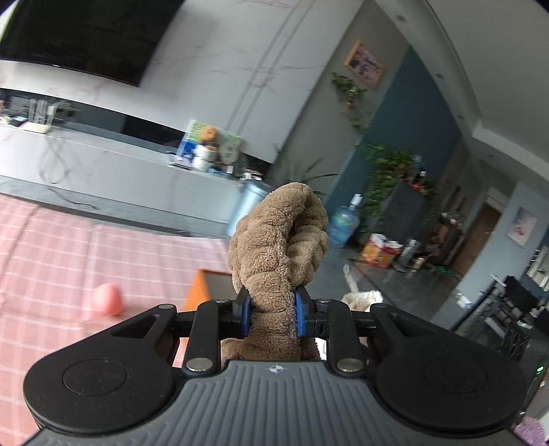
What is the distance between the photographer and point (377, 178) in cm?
242.8

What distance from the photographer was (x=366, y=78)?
1.89 meters

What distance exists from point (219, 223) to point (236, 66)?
1.08 metres

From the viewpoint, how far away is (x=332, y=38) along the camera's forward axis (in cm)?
154.4

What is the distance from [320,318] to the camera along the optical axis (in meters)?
0.10

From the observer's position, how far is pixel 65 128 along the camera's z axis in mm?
1078

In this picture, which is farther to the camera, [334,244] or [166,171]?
[334,244]

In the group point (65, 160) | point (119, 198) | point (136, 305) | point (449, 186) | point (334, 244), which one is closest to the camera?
point (136, 305)

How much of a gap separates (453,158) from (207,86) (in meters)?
3.61

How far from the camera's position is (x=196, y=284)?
1.230ft

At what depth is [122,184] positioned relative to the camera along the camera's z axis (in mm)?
1285

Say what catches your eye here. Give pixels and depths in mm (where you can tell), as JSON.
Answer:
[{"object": "brown braided plush rope", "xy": [280, 246]}, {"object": "pink soft ball", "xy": [108, 298], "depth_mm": 315}, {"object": "pink checked blanket", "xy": [69, 246], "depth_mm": 386}]

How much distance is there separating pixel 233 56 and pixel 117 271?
5.038 ft

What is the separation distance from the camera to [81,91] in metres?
1.05

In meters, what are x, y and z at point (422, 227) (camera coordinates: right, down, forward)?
(1.990, -0.010, 3.075)

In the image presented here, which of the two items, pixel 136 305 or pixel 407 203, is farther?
pixel 407 203

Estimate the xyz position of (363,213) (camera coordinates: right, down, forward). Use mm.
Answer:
(909, -153, 2551)

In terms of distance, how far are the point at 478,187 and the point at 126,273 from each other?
5788 millimetres
